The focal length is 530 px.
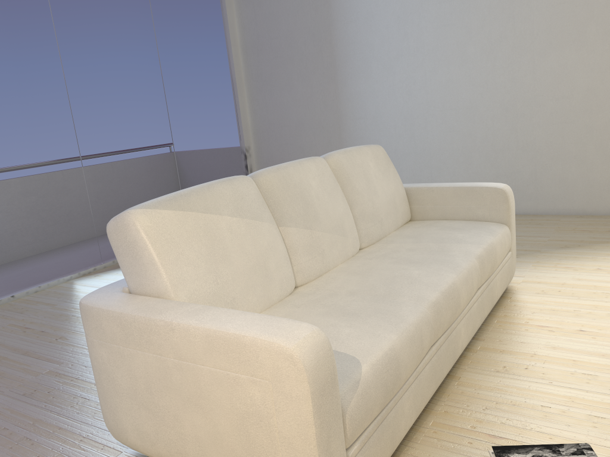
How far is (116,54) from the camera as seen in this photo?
4.45 metres

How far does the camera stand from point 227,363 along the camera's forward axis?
1315 mm

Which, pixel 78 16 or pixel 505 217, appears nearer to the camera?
pixel 505 217

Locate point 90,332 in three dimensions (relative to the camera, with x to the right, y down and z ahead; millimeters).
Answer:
(-664, 322, 1638)

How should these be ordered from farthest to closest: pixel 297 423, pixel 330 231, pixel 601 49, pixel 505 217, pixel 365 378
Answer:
1. pixel 601 49
2. pixel 505 217
3. pixel 330 231
4. pixel 365 378
5. pixel 297 423

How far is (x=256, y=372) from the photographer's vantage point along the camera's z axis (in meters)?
1.27

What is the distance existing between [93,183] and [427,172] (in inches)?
116

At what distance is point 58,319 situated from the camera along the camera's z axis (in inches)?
127

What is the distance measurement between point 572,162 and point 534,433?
3.18 metres

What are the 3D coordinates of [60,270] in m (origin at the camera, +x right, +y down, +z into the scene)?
(-1.89, 0.32, 4.08)

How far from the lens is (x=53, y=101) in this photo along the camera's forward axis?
3997mm

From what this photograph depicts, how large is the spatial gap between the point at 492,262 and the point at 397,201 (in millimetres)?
671

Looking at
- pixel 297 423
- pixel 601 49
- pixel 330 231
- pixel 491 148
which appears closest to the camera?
pixel 297 423

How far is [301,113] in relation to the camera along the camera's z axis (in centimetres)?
550

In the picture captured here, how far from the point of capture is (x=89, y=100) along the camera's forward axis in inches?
167

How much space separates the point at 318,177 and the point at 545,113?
8.94ft

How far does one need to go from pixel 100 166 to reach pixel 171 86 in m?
1.12

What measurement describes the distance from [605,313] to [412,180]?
272 cm

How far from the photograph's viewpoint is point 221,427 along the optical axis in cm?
139

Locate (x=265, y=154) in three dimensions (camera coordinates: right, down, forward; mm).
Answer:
(-441, -825, 5879)

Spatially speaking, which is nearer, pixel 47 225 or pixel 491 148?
pixel 47 225

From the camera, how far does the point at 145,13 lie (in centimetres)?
470

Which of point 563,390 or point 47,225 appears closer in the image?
point 563,390
